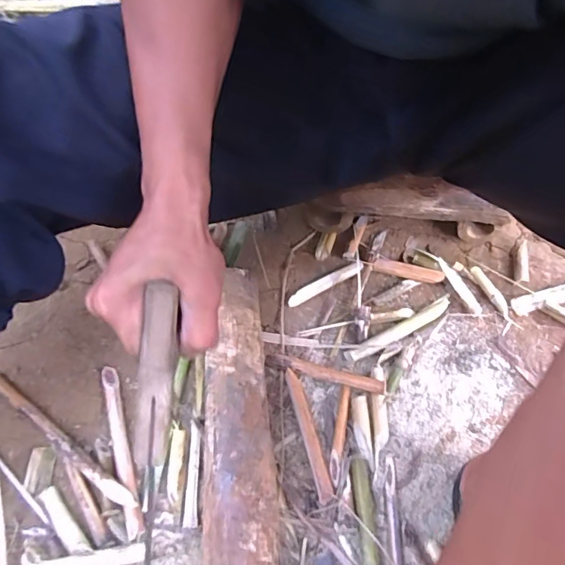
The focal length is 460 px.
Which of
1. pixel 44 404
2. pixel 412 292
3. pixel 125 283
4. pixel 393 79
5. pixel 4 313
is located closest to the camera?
pixel 125 283

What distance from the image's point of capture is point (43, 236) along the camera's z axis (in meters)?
0.423

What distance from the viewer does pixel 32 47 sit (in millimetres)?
368

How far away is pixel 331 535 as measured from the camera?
0.423 meters

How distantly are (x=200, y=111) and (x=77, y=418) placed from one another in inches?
13.65

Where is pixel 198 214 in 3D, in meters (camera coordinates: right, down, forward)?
(-0.055, -0.046, 0.323)

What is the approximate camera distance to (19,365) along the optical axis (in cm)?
53.8

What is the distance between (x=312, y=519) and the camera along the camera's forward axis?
16.94 inches

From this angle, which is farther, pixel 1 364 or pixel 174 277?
pixel 1 364

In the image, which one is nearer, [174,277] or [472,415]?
[174,277]

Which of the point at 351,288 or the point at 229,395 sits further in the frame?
the point at 351,288

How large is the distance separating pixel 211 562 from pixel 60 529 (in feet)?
0.484

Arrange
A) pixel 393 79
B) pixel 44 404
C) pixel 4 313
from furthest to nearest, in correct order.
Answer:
pixel 44 404
pixel 4 313
pixel 393 79

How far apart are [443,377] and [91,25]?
1.512 feet

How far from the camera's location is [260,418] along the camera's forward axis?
0.433 metres

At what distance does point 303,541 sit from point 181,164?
344 mm

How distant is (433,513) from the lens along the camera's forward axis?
0.427 m

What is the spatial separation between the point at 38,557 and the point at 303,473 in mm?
244

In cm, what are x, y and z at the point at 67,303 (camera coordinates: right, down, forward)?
(-25.2, 2.5, 58.0)

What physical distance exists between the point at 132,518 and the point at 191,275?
0.871 feet

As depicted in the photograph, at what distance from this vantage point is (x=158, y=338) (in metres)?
0.299

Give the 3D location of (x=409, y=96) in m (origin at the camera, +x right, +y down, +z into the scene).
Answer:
(0.102, -0.147, 0.361)

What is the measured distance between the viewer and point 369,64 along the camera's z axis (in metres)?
0.382
